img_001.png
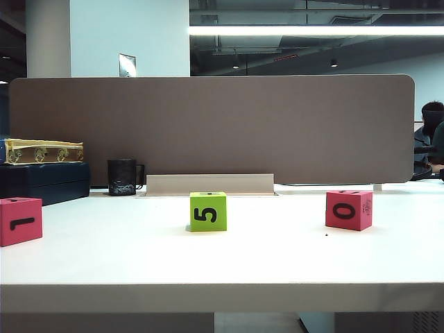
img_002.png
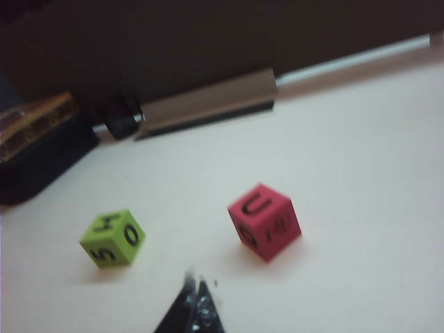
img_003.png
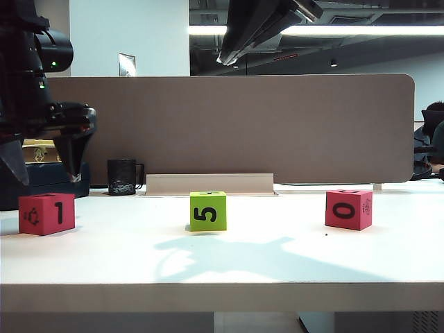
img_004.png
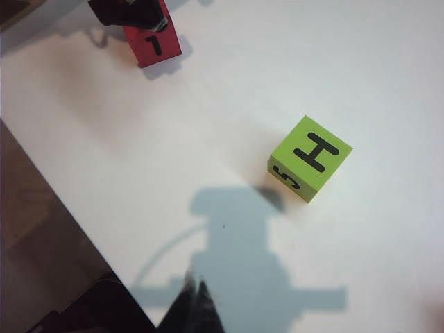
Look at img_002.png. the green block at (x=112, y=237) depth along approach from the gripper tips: 21.9 cm
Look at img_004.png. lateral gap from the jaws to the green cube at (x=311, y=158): right 7.9 cm
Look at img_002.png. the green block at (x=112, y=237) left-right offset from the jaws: left 13.5 cm
